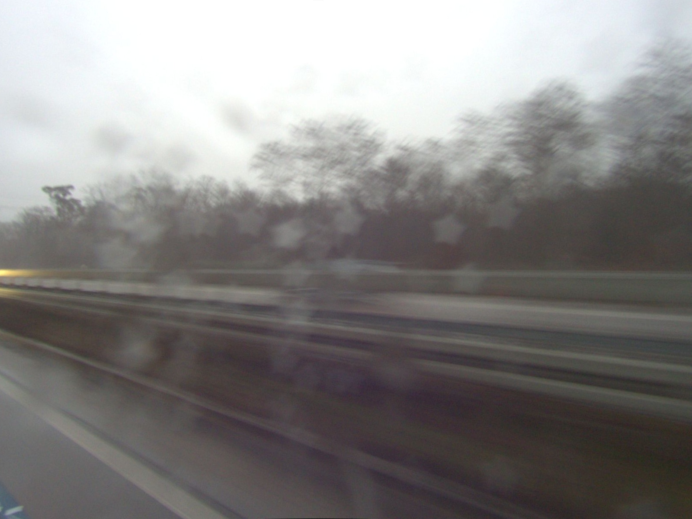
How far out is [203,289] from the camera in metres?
6.01

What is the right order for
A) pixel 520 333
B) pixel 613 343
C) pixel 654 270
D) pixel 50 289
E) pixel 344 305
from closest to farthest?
pixel 654 270, pixel 613 343, pixel 520 333, pixel 344 305, pixel 50 289

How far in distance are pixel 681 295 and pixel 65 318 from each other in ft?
36.1

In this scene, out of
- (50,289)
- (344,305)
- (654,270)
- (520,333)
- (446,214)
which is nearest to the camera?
(654,270)

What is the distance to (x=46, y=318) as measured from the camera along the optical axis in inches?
380

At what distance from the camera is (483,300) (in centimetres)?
368

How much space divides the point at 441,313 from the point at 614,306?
4.26 ft

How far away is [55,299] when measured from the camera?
9.12 m

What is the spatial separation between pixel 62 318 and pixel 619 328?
35.7 feet

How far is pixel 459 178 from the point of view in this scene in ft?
120

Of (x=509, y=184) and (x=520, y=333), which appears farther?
(x=509, y=184)

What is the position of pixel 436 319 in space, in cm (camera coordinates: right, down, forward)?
(81, 52, 394)

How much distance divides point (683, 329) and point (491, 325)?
1.40 metres

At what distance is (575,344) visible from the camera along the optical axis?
343 cm

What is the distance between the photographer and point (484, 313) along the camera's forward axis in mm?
3759

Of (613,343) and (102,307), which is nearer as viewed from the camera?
(613,343)

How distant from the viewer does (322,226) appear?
4.50 m

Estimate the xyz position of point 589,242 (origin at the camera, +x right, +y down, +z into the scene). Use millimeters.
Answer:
(1711, -113, 3153)

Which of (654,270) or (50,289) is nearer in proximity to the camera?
(654,270)

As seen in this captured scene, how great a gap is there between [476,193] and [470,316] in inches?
1360

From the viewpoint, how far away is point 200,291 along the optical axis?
6.03 metres

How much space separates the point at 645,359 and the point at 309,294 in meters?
3.00

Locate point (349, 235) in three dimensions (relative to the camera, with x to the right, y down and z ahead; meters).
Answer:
(0.03, -0.24, 4.45)
